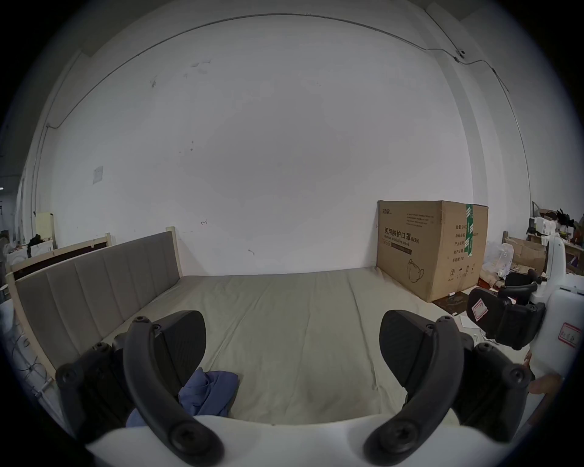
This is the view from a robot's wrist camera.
Question: Where along the depth axis is the spot at pixel (343, 195), counting from the camera?
Answer: 1.133 m.

Question: Tell me: the spot at pixel (437, 235) or the spot at pixel (186, 153), which is nearer the camera?
Answer: The spot at pixel (437, 235).

Question: What distance is the spot at pixel (167, 159) from the camera at?
Answer: 1.014 m.

Question: What distance separates the spot at pixel (160, 240) from the camera?
Answer: 0.916 m.

Question: How much distance separates the camera from the spot at pixel (190, 278)?
Answer: 1.085 m.

Question: the camera and the spot at pixel (218, 283) more than 0.53 m apart?
Answer: Yes.

